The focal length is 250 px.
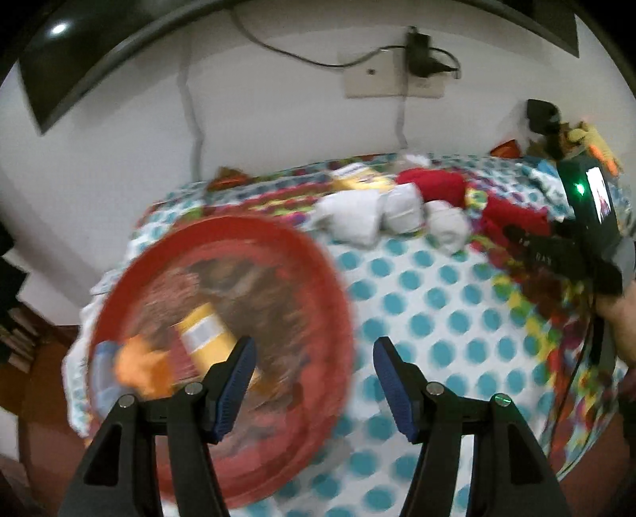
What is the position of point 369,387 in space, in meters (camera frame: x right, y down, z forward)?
(0.046, 0.094, 0.184)

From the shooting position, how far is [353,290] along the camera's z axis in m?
0.244

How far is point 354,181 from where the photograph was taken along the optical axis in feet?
0.998

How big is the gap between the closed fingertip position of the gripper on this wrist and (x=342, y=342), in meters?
0.050

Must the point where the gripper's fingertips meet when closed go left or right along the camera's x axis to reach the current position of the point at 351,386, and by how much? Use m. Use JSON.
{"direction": "right", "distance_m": 0.032}

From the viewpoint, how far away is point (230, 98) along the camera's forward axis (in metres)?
0.296

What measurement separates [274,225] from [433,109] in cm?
34.4

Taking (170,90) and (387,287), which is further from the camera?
(170,90)

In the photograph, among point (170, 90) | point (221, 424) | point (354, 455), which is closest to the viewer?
point (221, 424)

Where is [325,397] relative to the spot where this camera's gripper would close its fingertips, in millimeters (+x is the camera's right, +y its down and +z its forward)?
(9, 67, 53)

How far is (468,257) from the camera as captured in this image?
0.241 metres

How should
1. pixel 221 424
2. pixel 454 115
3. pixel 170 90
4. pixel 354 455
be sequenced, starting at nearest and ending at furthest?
pixel 221 424 < pixel 354 455 < pixel 170 90 < pixel 454 115

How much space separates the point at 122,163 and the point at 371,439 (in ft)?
1.936

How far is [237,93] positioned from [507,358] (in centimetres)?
48.8

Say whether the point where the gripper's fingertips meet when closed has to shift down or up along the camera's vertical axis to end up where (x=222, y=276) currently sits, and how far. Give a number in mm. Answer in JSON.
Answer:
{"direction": "up", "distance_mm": 32}

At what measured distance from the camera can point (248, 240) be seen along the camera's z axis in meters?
0.308

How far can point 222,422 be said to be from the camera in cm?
6.6

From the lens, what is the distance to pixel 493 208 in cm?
25.0

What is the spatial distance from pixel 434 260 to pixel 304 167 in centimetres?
27.8

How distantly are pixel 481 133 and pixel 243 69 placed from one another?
44.3 centimetres

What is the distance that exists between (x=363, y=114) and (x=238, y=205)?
0.255 metres

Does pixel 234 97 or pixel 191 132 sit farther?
pixel 191 132

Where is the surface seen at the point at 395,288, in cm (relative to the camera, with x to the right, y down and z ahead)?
(8.2, 1.4, 23.6)

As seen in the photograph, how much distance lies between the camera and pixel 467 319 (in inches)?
7.89

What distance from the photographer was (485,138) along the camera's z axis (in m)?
0.341

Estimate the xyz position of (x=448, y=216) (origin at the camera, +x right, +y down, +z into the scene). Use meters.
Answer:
(0.151, -0.066, 0.240)

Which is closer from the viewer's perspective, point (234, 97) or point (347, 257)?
point (347, 257)
